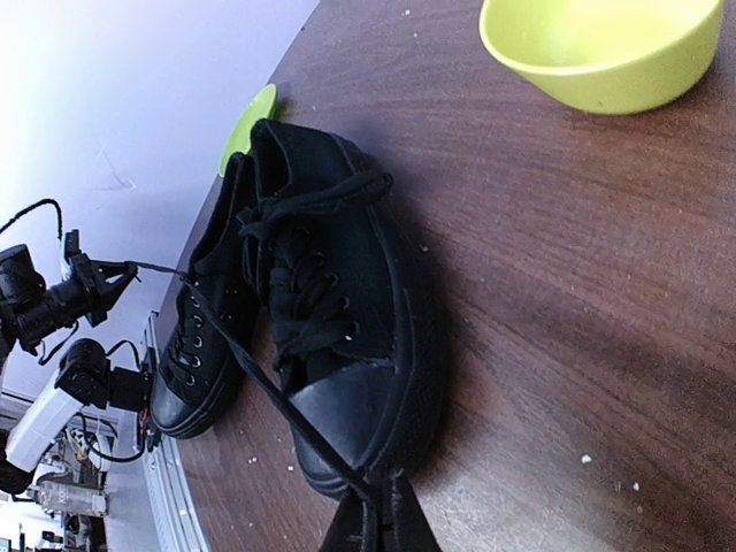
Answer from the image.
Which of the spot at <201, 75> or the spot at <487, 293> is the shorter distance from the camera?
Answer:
Weighing the spot at <201, 75> against the spot at <487, 293> for camera distance, the nearer is the spot at <487, 293>.
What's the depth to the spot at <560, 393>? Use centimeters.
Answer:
The distance from the camera to the spot at <560, 393> is 12.9cm.
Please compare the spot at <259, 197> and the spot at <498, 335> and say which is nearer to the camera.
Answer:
Looking at the spot at <259, 197> and the spot at <498, 335>, what sits nearer the lens is the spot at <498, 335>.
